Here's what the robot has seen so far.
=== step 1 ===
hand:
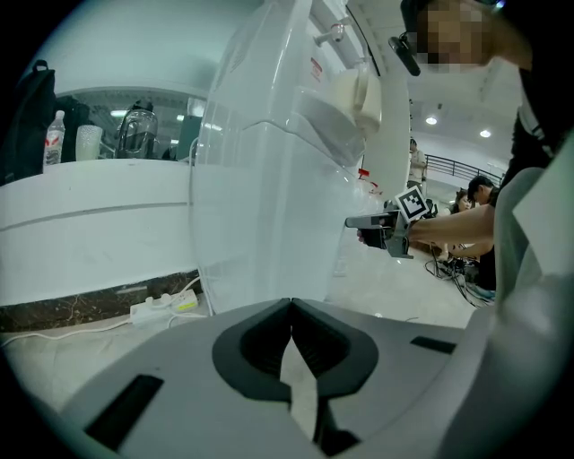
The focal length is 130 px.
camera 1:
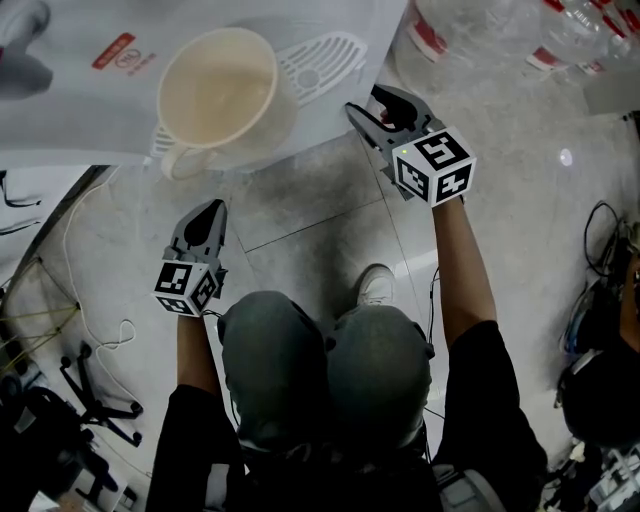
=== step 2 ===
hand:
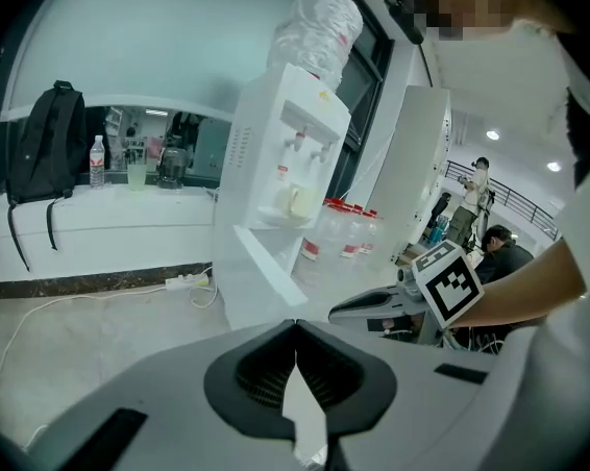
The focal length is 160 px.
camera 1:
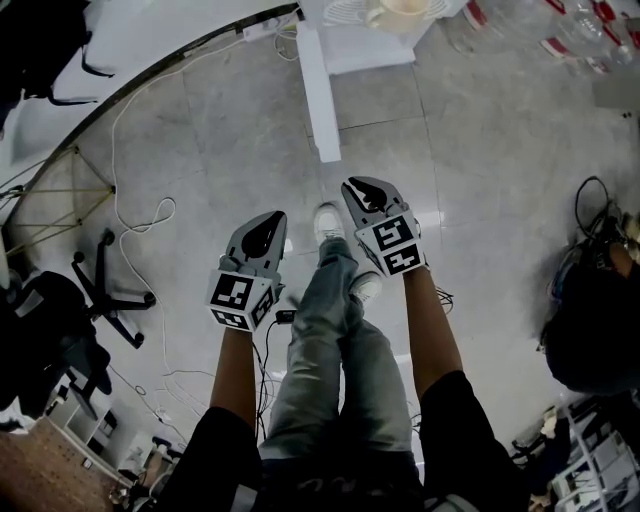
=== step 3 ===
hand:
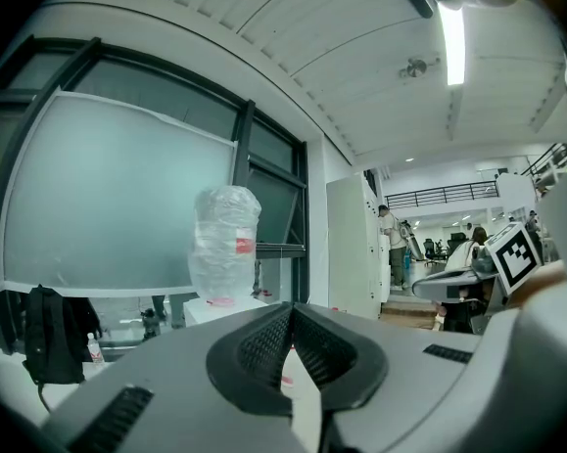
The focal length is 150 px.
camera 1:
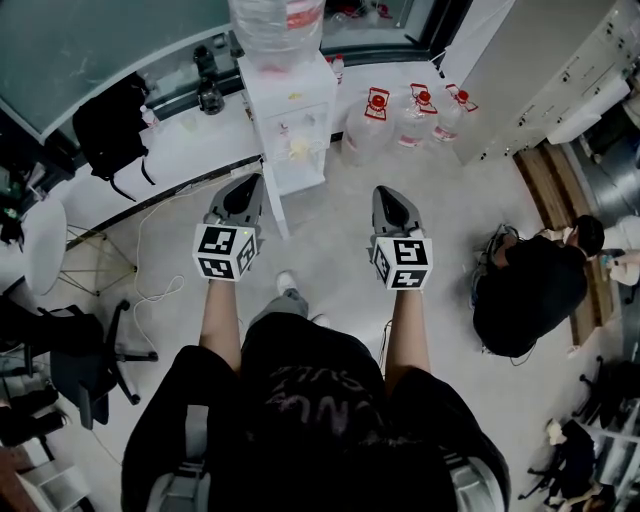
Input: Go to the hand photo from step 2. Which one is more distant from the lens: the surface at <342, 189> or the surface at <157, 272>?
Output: Probably the surface at <342, 189>.
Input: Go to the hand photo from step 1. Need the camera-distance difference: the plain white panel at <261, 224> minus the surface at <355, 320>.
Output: 64 mm farther.
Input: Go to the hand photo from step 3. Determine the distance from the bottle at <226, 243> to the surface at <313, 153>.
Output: Around 1854 mm.
